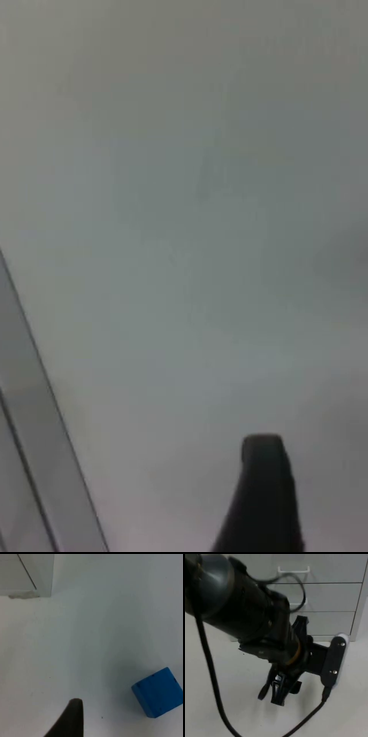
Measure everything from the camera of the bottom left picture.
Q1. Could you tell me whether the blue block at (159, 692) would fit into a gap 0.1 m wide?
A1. Yep.

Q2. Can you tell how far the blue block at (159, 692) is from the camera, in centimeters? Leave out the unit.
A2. 30.2

